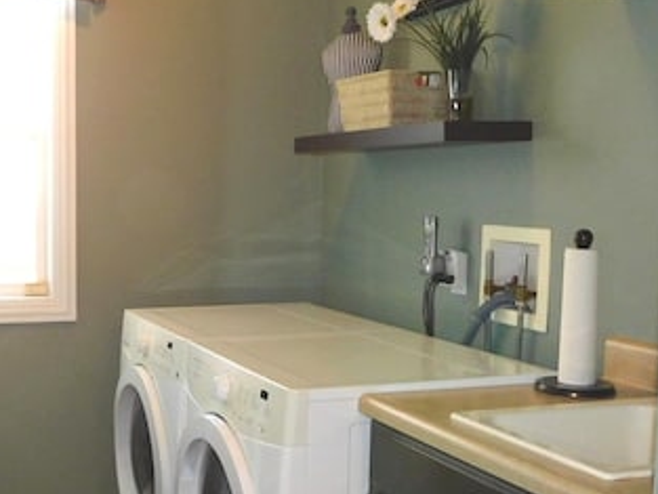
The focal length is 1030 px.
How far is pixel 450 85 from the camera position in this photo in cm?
266

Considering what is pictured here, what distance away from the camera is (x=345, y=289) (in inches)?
136

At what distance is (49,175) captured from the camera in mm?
3308

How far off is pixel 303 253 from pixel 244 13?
844 mm

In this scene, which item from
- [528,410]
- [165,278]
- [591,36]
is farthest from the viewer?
[165,278]

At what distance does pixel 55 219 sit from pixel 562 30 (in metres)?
1.69

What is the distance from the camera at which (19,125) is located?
10.8 ft

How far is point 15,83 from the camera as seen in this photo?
10.7 ft

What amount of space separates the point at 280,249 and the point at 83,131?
801 millimetres

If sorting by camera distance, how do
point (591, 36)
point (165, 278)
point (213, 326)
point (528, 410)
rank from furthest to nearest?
point (165, 278), point (213, 326), point (591, 36), point (528, 410)

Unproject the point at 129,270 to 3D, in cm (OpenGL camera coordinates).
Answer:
(-67, -8, -341)

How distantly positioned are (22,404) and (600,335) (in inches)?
74.9

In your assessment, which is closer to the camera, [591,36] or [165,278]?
[591,36]

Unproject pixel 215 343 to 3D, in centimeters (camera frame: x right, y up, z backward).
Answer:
(-28, -24, -250)

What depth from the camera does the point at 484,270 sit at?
8.83 feet

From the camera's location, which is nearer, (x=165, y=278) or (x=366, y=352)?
(x=366, y=352)

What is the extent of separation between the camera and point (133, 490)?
307 cm

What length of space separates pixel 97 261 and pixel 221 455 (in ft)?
4.45

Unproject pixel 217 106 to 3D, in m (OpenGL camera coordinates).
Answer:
(-0.38, 0.48, -3.50)

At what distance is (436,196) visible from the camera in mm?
2928

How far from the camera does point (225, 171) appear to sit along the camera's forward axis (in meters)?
3.53

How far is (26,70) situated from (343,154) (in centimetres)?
108
